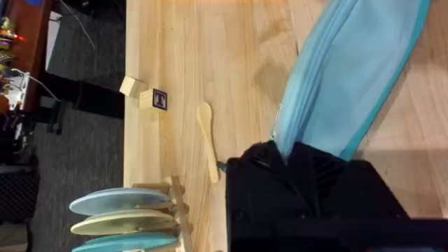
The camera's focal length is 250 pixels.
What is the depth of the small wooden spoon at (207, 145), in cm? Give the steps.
Actual size ≈ 10.9 cm
Edges: (203, 102), (211, 181)
Apparent size = √((211 − 203)² + (181 − 102)²) = 79 px
Distance = focal length × actual size / apparent size = 250 × 10.9 / 79 = 34.5 cm
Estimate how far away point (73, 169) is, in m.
2.165
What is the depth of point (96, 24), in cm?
235.8
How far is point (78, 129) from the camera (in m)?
2.228
